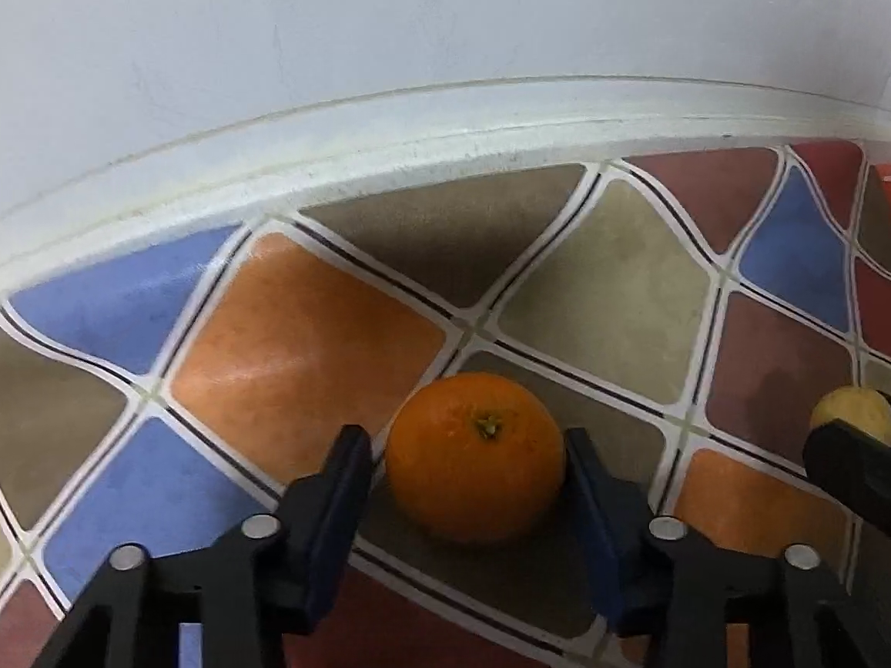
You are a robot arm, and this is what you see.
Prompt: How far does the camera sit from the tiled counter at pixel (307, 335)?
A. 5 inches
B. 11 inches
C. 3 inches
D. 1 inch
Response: A. 5 inches

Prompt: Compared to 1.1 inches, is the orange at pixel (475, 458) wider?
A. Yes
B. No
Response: A. Yes

